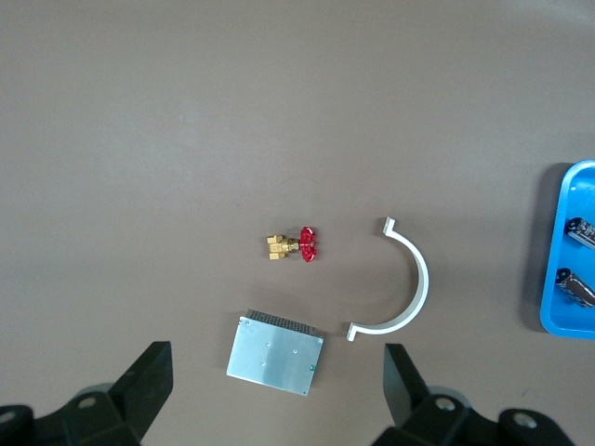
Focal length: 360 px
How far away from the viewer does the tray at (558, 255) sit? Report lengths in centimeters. 51.8 centimeters
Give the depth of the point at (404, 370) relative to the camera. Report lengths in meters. 0.125 meters
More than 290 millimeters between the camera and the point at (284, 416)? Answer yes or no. yes
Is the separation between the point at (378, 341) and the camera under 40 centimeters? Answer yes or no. no
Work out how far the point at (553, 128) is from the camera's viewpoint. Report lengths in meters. 0.529 meters
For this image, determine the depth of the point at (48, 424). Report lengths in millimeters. 103 millimeters
